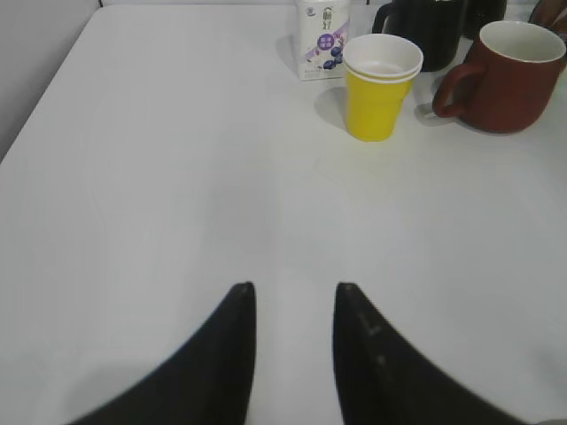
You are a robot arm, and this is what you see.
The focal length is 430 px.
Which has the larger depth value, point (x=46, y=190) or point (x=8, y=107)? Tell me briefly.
Looks like point (x=8, y=107).
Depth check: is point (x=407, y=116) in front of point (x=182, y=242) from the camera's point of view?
No
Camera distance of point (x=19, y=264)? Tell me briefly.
Roughly 0.341 m from the viewpoint.
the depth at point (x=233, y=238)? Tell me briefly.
Approximately 0.358 m.
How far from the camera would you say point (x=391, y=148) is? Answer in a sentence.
It's about 0.433 m away.
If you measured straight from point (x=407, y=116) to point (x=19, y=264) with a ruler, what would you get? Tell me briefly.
About 0.385 m.
